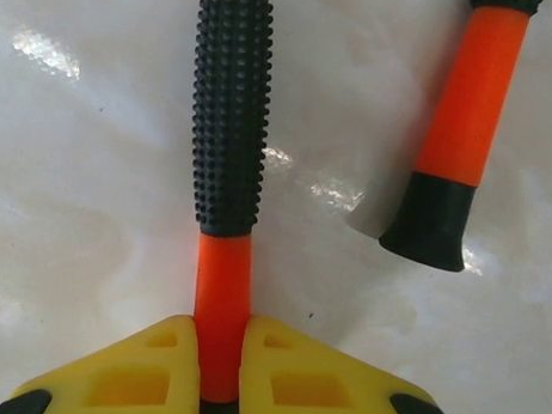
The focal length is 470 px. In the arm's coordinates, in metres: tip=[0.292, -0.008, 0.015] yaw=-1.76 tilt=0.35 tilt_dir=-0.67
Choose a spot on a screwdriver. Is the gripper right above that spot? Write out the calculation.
Screwdriver: pixel (231, 120)
Where the gripper would land: (217, 334)
Error right in the picture ≈ -0.001 m
Error up in the picture ≈ 0.045 m
Picture right, in the arm's axes = (cos(yaw), sin(yaw)) = (cos(-1.76), sin(-1.76)) = (-0.188, -0.982)
Picture up, in the arm's axes = (-sin(yaw), cos(yaw)) = (0.982, -0.188)
Move = error right × picture right + error up × picture up = -0.001 × (-0.188, -0.982) + 0.045 × (0.982, -0.188) = (0.044, -0.007) m
Target = tip + move = (0.292, -0.008) + (0.044, -0.007) = (0.336, -0.015) m
Length of the move = √(0.044² + (-0.007)²) = 0.045 m
Lined up (within 0.02 m)? 0.045 ≥ 0.02, so no
